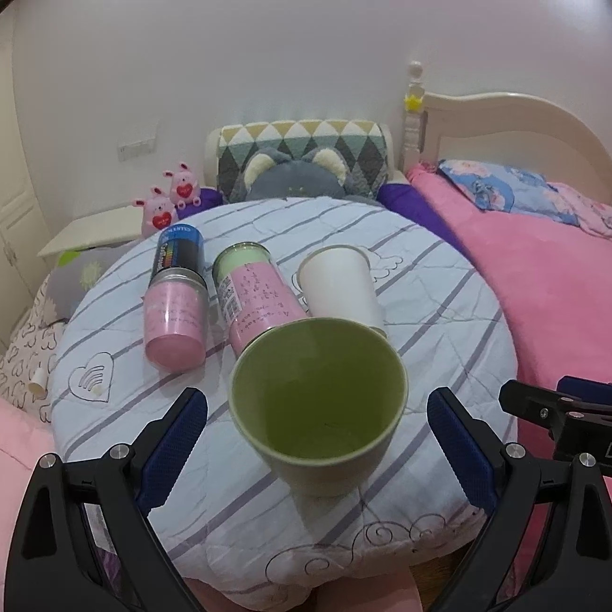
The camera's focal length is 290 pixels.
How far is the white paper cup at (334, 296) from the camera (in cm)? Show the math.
Actual size ≈ 5.9 cm
Opposite edges: (307, 303), (373, 287)
Size in pixels = sqrt((373 - 307)^2 + (303 - 287)^2) = 68 px
Depth = focal length * actual size / size in pixels = 290 * 5.9 / 68 = 25.2 cm
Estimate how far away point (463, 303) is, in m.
0.296
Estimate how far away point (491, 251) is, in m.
0.659
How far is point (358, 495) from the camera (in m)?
0.163
